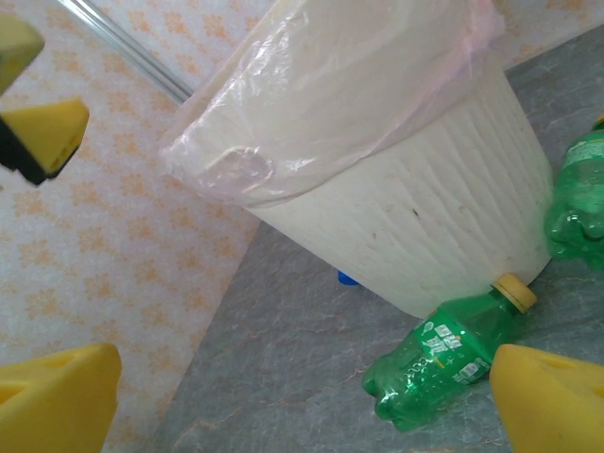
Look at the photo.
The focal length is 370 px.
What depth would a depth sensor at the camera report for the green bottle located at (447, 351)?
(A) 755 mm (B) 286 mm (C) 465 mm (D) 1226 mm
(B)

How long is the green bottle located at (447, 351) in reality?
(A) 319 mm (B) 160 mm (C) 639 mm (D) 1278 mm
(B)

